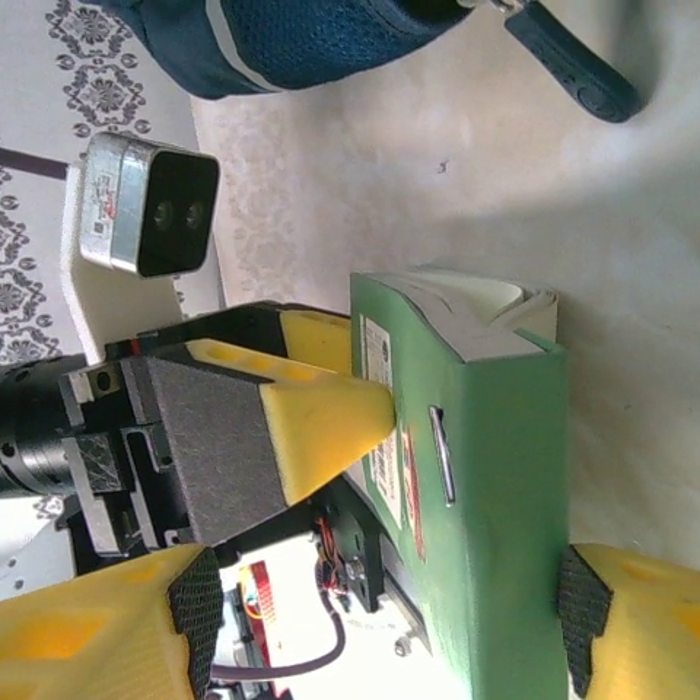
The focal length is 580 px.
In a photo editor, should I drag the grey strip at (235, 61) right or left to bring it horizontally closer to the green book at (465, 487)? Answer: right
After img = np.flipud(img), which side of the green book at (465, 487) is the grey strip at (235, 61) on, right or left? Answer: left
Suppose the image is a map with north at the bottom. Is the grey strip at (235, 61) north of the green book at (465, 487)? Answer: no
